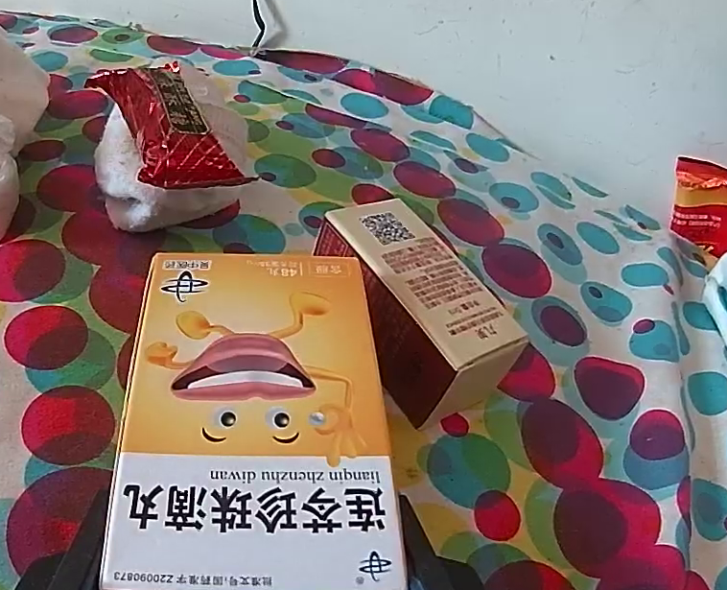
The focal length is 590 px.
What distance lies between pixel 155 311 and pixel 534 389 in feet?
0.396

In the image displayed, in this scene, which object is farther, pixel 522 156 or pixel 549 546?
pixel 522 156

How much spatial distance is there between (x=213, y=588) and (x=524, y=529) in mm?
93

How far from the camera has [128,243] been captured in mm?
179

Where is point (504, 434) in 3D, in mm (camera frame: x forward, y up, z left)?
(166, -39, -42)

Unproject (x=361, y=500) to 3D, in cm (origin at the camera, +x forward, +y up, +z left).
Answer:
(9.9, -3.6, 0.0)

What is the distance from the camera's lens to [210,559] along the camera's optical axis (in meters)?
0.086

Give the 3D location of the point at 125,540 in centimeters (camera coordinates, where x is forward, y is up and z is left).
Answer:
(8.5, -4.0, 3.8)

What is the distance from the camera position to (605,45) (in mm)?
272

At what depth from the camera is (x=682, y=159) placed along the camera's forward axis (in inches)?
11.60

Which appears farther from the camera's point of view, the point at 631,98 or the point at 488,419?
the point at 631,98

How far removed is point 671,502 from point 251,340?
0.131m

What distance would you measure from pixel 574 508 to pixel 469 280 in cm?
7.2

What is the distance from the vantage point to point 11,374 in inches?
5.20

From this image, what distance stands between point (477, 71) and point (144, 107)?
200mm

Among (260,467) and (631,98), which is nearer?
(260,467)

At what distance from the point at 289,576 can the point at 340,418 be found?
0.033 metres

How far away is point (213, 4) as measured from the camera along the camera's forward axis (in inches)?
11.83

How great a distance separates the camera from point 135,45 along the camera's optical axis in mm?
290

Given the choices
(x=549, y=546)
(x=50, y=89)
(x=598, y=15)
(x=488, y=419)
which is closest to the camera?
(x=549, y=546)

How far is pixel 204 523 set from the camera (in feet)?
0.295

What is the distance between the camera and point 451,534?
13.8 centimetres

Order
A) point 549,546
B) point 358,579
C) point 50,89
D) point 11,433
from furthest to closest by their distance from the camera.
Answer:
1. point 50,89
2. point 549,546
3. point 11,433
4. point 358,579
